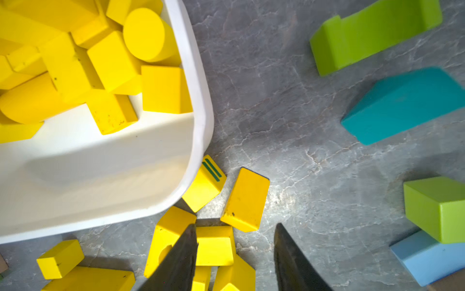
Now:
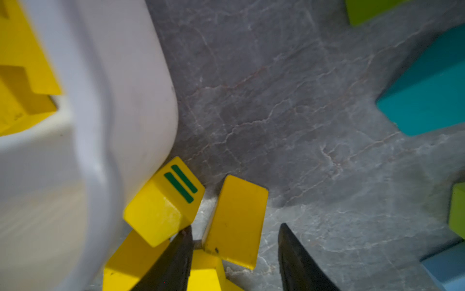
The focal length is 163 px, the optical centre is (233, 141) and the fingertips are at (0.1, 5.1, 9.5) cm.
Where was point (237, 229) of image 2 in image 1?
[247, 202]
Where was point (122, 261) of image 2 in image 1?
[168, 221]
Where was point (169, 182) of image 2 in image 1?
[205, 168]
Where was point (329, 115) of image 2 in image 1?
[310, 129]
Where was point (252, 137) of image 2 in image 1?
[259, 142]
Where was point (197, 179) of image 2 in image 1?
[220, 169]
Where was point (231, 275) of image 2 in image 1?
[240, 251]
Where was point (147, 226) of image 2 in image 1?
[191, 196]
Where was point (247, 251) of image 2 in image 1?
[253, 218]
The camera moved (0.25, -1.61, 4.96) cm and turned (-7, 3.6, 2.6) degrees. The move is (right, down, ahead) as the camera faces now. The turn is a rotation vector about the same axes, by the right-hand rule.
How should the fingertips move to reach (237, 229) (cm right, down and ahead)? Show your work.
Match in image 1: (247, 202)
Lens distortion: small
With the camera's turn undone = (247, 202) rotated by (7, -3.6, -2.6) degrees = (239, 180)
Disparity in y = 180 - 229 = -49 px
Pixels from centre = 180 - 141 = 39 px
Depth = (focal length * move down - pixels from centre * move ahead) / disparity = (163 * (-1.61) - 39 * 4.96) / (-49) = (-262.43 - 193.44) / (-49) = -455.87 / (-49) = 9.3 cm
Right of the camera ~ 0.3 cm
Down from the camera ~ 4.7 cm
Offset = (right, down, depth) - fingertips = (0.3, 4.7, 9.3) - (0.1, 5.1, 9.5) = (0.2, -0.4, -0.2) cm
Between the fingers? yes
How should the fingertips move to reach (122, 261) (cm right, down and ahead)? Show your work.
Match in image 1: (168, 221)
Lens distortion: small
With the camera's turn undone = (168, 221) rotated by (7, -3.6, -2.6) degrees = (163, 202)
Disparity in y = 202 - 261 = -59 px
Pixels from centre = 202 - 141 = 61 px
Depth = (focal length * move down - pixels from centre * move ahead) / disparity = (163 * (-1.61) - 61 * 4.96) / (-59) = (-262.43 - 302.56) / (-59) = -564.99 / (-59) = 9.6 cm
Right of the camera ~ -6.5 cm
Down from the camera ~ 6.6 cm
Offset = (right, down, depth) - fingertips = (-6.5, 6.6, 9.6) - (0.1, 5.1, 9.5) = (-6.6, 1.5, 0.1) cm
Between the fingers? no
